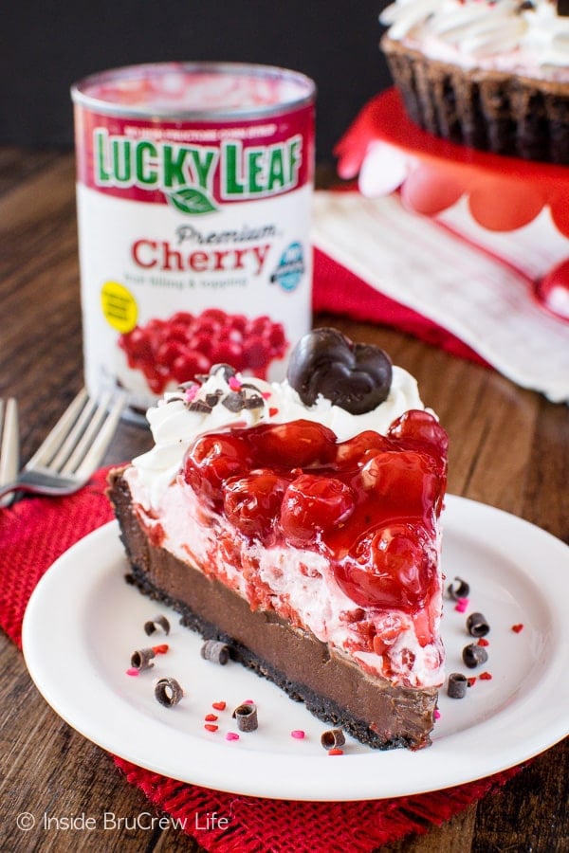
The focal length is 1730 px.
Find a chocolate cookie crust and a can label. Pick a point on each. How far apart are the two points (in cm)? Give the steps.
Chocolate cookie crust: pixel (274, 644), depth ≈ 46.5 cm
Can label: pixel (192, 246), depth ≈ 57.1 cm
Offset across the image ≈ 12.1 cm
Depth offset = 57.1 − 46.5 = 10.6 cm
Distance = √(offset across the image² + depth offset²) = √(12.1² + 10.6²) = 16.1 cm
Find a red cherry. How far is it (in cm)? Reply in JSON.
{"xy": [391, 569], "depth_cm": 42.1}
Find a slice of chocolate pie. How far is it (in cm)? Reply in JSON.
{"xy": [302, 531], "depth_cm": 43.7}
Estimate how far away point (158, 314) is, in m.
0.582
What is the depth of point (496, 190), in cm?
58.9
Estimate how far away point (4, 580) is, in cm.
50.3
